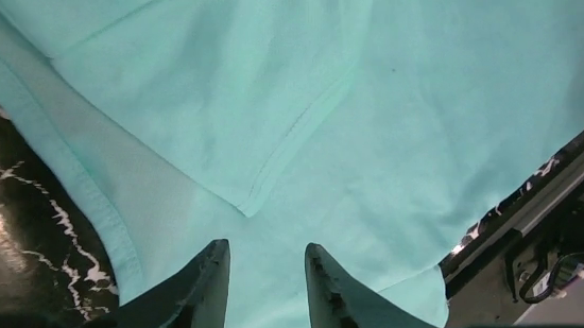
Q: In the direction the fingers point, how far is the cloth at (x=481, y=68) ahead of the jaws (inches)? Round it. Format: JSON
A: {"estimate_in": 8}
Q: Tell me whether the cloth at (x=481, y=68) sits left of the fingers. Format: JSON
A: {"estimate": false}
